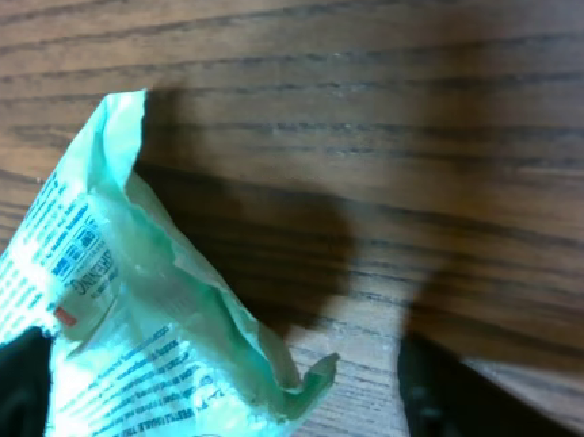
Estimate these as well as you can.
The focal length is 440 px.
how far is the teal packet away from the gripper tips
Tell me briefly. Answer: It's 1.4 cm.
